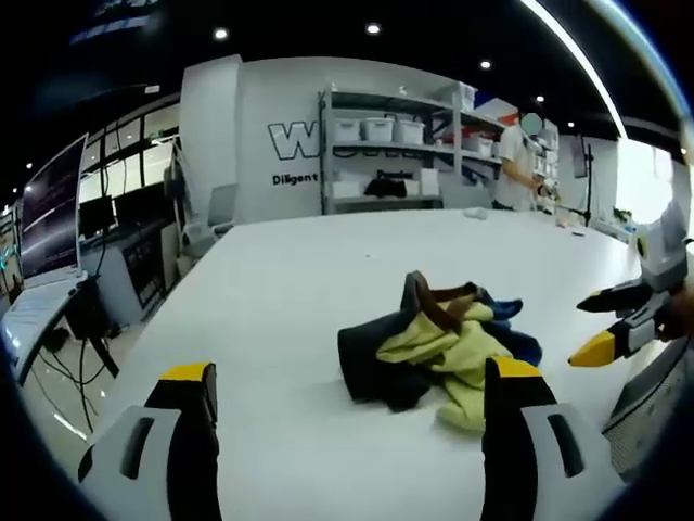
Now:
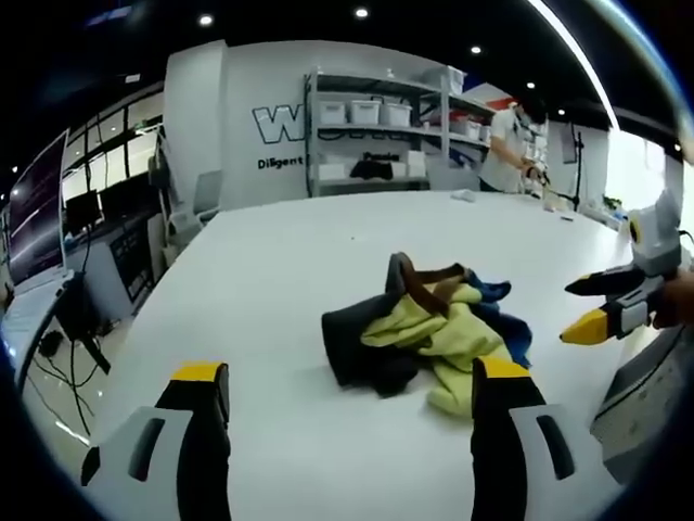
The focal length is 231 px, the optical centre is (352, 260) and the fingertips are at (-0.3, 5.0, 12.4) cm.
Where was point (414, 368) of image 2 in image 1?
[426, 384]
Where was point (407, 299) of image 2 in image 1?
[421, 316]
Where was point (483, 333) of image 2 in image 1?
[494, 349]
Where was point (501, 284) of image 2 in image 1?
[513, 302]
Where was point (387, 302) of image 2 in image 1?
[402, 319]
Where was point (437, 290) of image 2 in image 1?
[450, 308]
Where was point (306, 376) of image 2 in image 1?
[319, 390]
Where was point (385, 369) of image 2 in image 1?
[398, 385]
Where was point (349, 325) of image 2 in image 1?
[364, 342]
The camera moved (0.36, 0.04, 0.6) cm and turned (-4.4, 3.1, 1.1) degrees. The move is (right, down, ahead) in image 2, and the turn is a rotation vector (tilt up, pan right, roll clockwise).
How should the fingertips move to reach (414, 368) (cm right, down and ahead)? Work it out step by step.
Same point in image 1: (426, 384)
Lens distortion: too large to triangulate
Depth ~ 19.8 cm
Right of the camera ~ 6.0 cm
Down from the camera ~ 10.3 cm
From the fingertips = (right, down, depth) - fingertips = (6.0, 10.3, 19.8) - (-0.3, 5.0, 12.4) = (6.3, 5.3, 7.4) cm
Between the fingers? no
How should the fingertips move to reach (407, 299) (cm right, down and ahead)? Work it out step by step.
Same point in image 1: (421, 316)
Lens distortion: small
With the camera's turn undone = (421, 316) rotated by (4.4, -3.1, -1.1) degrees = (408, 296)
Disparity in y = 296 - 299 = -3 px, too small to triangulate
Depth ~ 23.7 cm
Right of the camera ~ 5.8 cm
Down from the camera ~ 4.1 cm
From the fingertips = (right, down, depth) - fingertips = (5.8, 4.1, 23.7) - (-0.3, 5.0, 12.4) = (6.1, -0.9, 11.3) cm
Between the fingers? no
